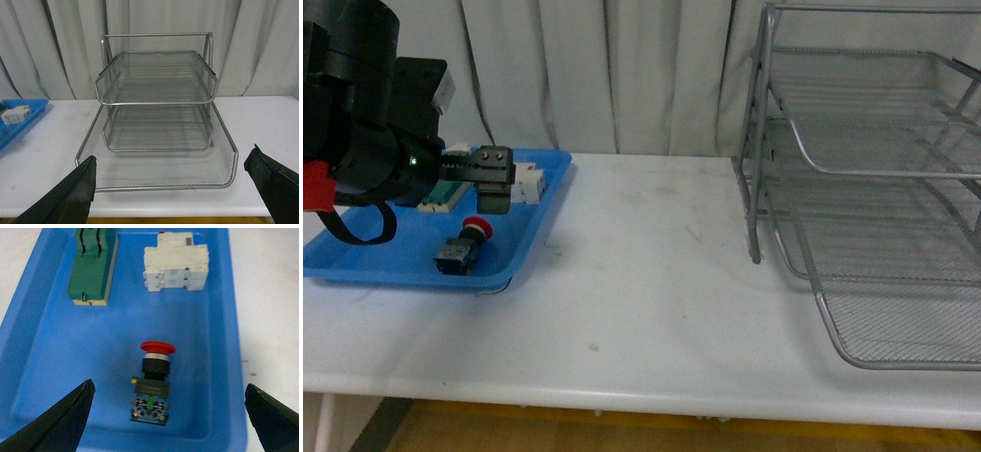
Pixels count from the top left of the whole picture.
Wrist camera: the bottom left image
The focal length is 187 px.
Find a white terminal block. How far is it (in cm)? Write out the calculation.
Pixel: (174, 263)
Edges: (144, 262), (208, 260)
Apparent size = sqrt((208 - 144)^2 + (262 - 260)^2) = 64 px
Actual size ≈ 7.7 cm
Depth = focal length * actual size / apparent size = 187 * 7.7 / 64 = 22.5 cm
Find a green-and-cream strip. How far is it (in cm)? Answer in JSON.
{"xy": [92, 268], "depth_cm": 23.4}
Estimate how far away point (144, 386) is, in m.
0.172
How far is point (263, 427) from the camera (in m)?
0.085
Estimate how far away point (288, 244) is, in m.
0.276
